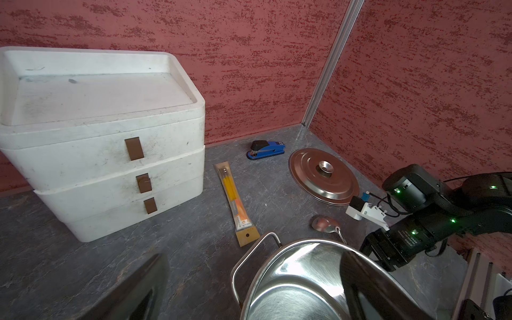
does the tool need to go right to center on the large round shiny steel pot near (296, 289)
Format: JSON
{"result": true}
Is the thin metal handle near (233, 271) sitting left or right of the fingertips? Format: JSON
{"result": "left"}
In image space from the wrist cam, does the gripper go up or down toward the thin metal handle near (233, 271)? Format: JSON
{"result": "down"}
How far to go forward till I'm level with the large round shiny steel pot near (296, 289)? (Unit: cm) Format: JSON
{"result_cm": 15.8}
